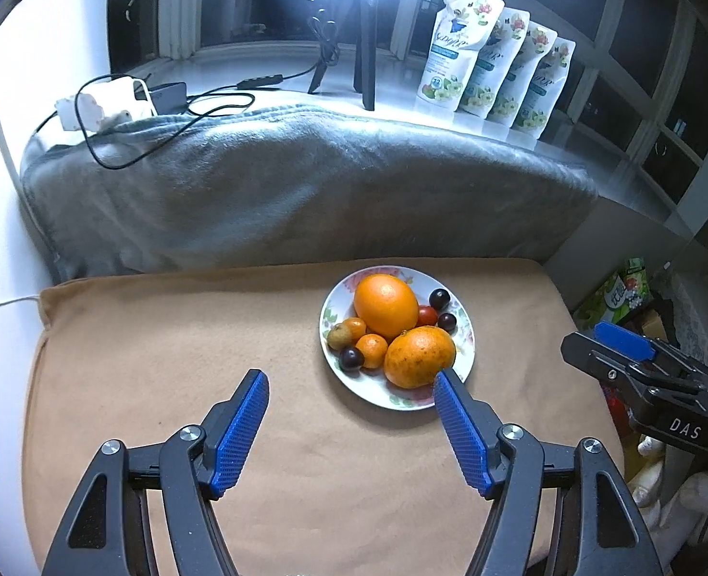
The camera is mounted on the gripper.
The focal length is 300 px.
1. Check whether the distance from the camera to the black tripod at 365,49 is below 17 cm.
Nope
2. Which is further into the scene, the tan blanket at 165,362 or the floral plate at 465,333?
That's the floral plate.
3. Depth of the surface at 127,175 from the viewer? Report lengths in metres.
Close to 0.218 m.
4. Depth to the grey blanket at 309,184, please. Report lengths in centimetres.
Maybe 27.6 cm.
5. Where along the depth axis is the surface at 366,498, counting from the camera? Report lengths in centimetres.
It's about 22.9 cm away.
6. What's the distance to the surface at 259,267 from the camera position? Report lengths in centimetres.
I'd say 36.6 cm.
